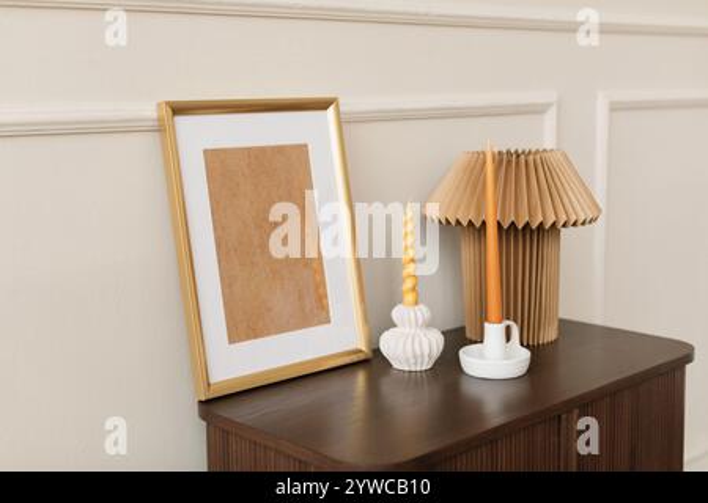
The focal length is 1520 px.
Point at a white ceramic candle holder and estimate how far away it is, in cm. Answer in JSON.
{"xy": [496, 354], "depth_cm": 221.7}
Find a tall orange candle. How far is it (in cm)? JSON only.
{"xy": [491, 242], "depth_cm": 221.6}
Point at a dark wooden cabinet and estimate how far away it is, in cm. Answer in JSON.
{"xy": [469, 411], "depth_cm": 206.1}
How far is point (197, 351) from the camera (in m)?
2.111
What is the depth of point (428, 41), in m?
2.472
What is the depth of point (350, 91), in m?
2.355
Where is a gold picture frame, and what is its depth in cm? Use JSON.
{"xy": [189, 261], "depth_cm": 210.8}
